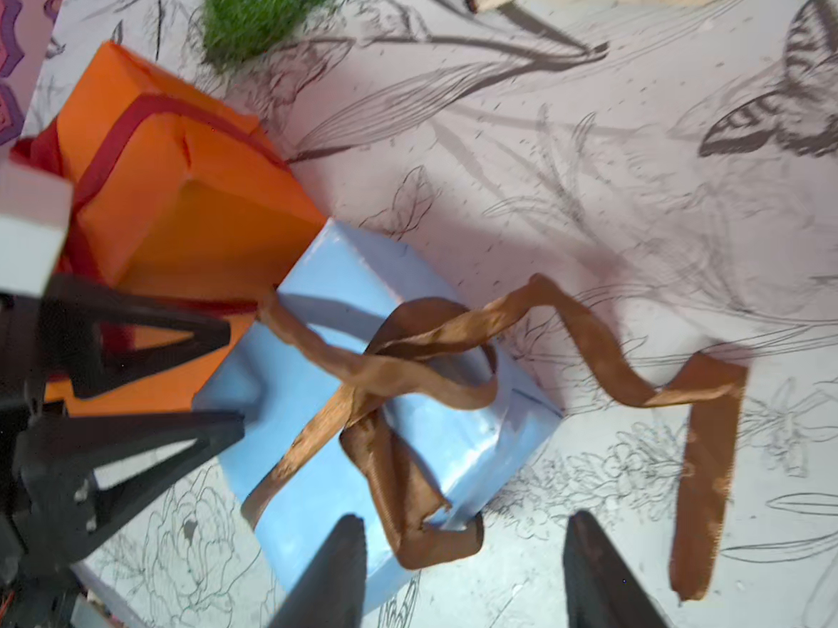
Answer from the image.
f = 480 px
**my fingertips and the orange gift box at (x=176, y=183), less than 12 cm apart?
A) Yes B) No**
B) No

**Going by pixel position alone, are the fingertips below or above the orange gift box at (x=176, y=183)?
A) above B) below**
B) below

